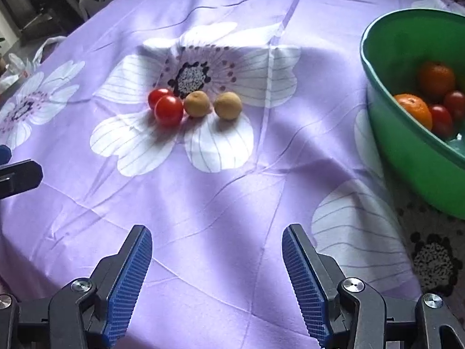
Operator: Please say whether the tomato at (167,111) is too wide for gripper fingers that open to 1.6 centimetres.
Robot: yes
Operator: For the tomato at (167,111), the stationary target, which direction must the fruit at (410,102) be moved horizontally in the image?
Robot: left
Operator: Relative to the tomato at (167,111), is the fruit at (410,102) closer to or farther from the camera?
Robot: closer
